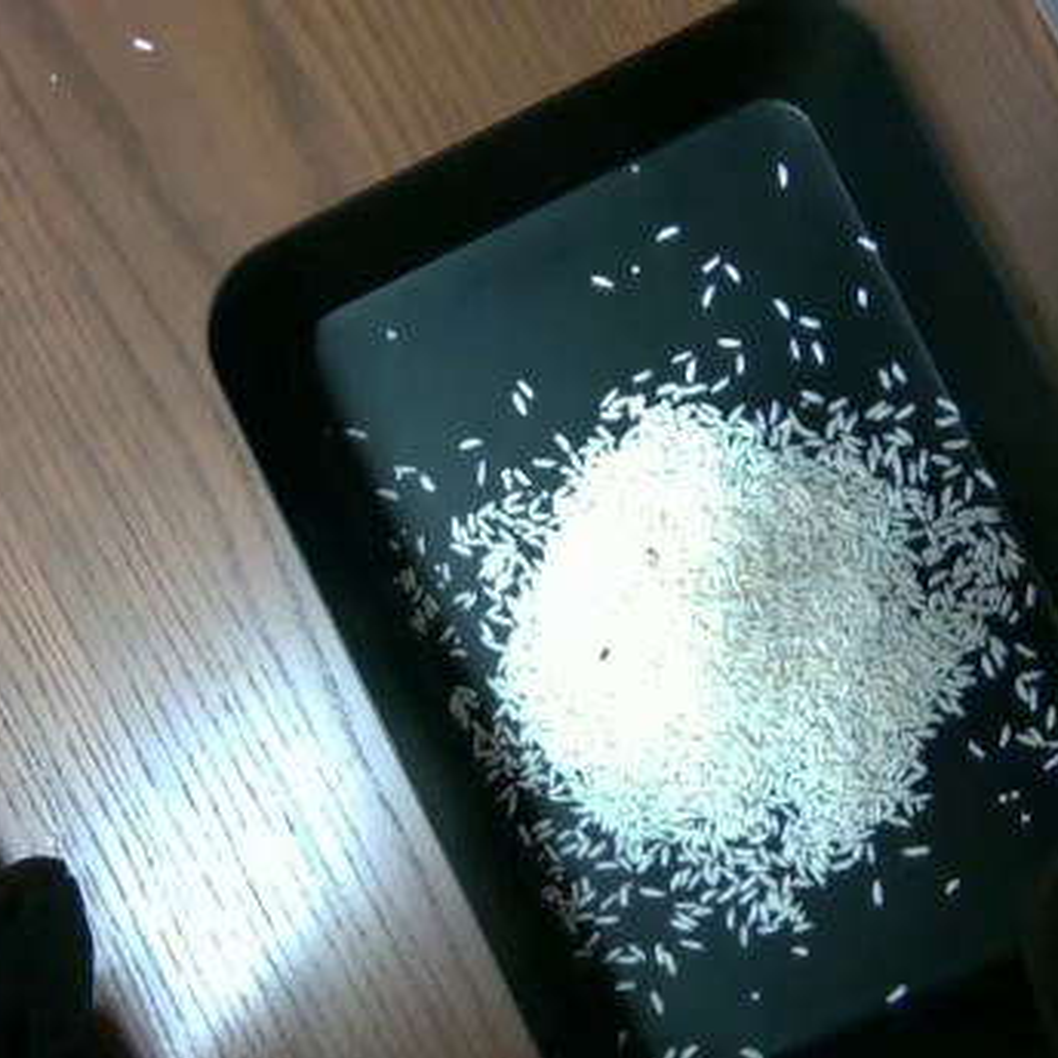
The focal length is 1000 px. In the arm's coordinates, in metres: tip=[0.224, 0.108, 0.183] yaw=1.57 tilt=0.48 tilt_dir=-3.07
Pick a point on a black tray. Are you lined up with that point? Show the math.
Black tray: pixel (413, 302)
Spot straight below the gripper: (567, 688)
Error right in the image ≈ -0.046 m
Error up in the image ≈ 0.110 m
Image right, in the arm's axes = (cos(yaw), sin(yaw)) = (cos(1.57), sin(1.57)) = (0.001, 1.000)
Image up, in the arm's axes = (-sin(yaw), cos(yaw)) = (-1.000, 0.001)
Move = error right × image right + error up × image up = -0.046 × (0.001, 1.000) + 0.110 × (-1.000, 0.001) = (-0.110, -0.046) m
Goal = tip + move = (0.224, 0.108) + (-0.110, -0.046) = (0.114, 0.062) m
Distance to move = √((-0.110)² + (-0.046)²) = 0.119 m
Lined up (within 0.02 m)? 0.119 ≥ 0.02, so no
